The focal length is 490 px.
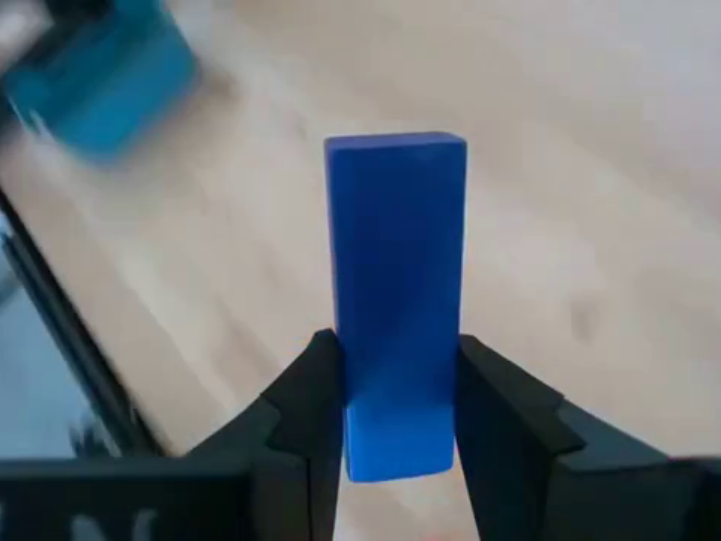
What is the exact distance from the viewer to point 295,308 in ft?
1.109

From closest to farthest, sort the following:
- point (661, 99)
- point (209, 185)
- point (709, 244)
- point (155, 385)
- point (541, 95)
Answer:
point (709, 244)
point (661, 99)
point (541, 95)
point (155, 385)
point (209, 185)

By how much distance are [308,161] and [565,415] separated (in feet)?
1.102

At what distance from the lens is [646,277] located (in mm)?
257

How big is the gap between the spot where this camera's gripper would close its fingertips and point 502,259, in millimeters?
199

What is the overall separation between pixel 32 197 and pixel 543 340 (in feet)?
1.641

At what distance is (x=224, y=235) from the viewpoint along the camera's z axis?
1.259 feet

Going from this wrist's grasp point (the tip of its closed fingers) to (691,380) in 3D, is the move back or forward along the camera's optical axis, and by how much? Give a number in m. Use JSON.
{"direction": "forward", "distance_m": 0.124}

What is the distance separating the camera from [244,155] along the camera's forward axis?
40.5 centimetres

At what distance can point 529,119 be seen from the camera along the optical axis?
320mm

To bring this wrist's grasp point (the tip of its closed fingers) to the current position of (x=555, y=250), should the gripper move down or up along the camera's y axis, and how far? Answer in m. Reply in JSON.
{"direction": "up", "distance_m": 0.030}

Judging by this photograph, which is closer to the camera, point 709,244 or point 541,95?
point 709,244

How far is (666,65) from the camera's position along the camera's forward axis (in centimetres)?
29.7

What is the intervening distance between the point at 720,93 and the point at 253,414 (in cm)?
33.0

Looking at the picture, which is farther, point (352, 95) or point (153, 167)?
point (153, 167)

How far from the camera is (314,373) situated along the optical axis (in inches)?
3.16

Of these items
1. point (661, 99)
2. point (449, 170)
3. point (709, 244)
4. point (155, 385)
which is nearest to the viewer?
point (449, 170)

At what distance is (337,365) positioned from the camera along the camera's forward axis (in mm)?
87

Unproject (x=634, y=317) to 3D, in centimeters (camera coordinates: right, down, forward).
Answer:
(14.2, 2.4, 25.2)

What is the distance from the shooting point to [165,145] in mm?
440

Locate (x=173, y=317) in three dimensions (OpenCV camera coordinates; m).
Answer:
(-0.145, 0.037, 0.374)

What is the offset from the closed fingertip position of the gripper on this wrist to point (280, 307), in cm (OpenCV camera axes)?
(-6.6, 0.8, 23.4)

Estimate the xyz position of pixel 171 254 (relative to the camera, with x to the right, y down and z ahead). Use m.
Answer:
(-0.156, -0.013, 0.397)

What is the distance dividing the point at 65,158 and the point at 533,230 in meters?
0.458

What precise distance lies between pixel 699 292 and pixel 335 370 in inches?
9.39
